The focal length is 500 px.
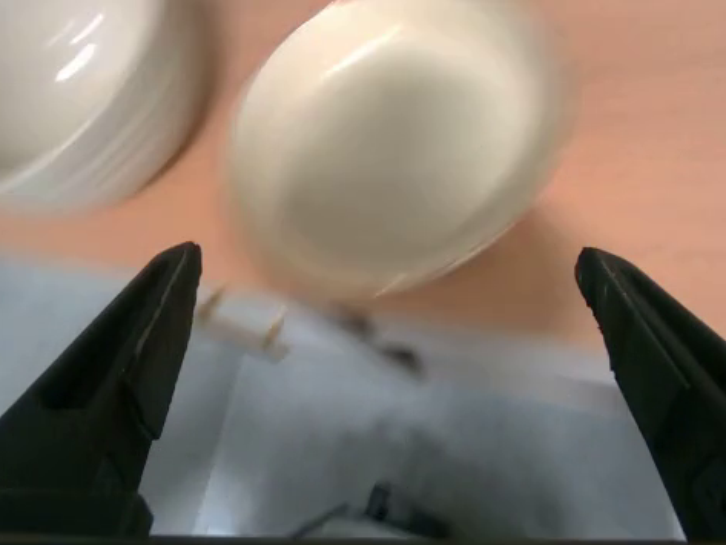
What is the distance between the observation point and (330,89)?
0.259 m

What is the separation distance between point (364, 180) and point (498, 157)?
0.064 meters

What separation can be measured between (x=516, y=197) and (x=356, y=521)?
858mm

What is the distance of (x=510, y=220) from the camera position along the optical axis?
8.37 inches

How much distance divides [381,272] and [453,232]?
3.7 centimetres

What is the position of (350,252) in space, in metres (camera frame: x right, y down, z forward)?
(-0.006, -0.009, 0.238)

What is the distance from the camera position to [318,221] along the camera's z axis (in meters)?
0.247

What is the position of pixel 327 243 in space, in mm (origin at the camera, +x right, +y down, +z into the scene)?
(-17, -14, 243)

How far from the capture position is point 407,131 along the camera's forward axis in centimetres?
24.6

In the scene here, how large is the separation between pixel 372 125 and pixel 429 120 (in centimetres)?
2.9

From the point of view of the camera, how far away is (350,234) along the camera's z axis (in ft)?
0.793

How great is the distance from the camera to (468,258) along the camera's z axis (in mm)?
209

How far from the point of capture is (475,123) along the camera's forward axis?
0.233m

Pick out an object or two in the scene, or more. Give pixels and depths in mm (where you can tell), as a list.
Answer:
- shallower bowl (389, 151): 248 mm
- deeper ribbed bowl (28, 97)

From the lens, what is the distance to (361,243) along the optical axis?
0.784ft
